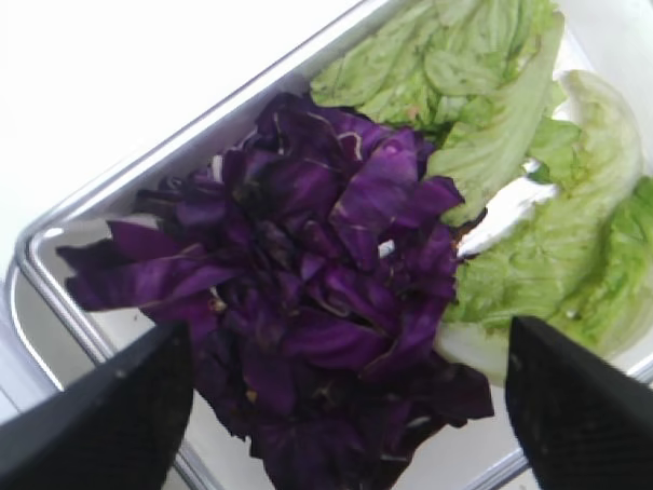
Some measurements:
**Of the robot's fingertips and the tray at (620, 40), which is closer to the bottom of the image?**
The robot's fingertips are nearer the bottom of the image than the tray at (620, 40).

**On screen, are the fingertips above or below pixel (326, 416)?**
In the photo, the fingertips are above pixel (326, 416).

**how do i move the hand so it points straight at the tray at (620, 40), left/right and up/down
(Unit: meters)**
The planar move that aligns the end effector with the tray at (620, 40) is 0.094 metres right and 0.065 metres up.

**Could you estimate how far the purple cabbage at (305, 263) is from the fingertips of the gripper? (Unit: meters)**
From the end effector fingertips to the purple cabbage at (305, 263) it is 0.054 metres.

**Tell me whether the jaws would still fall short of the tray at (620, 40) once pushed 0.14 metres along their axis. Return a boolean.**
False

